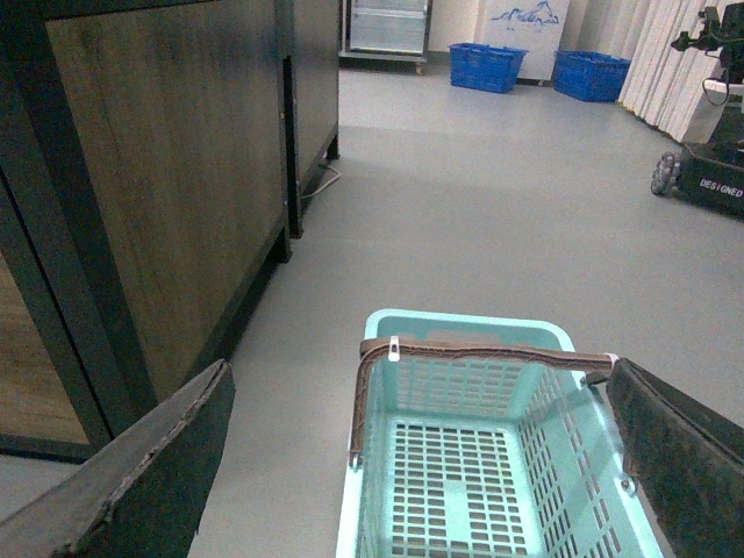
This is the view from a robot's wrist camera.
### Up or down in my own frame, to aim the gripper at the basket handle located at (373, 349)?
down

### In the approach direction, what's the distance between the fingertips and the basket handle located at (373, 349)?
~28.9 centimetres

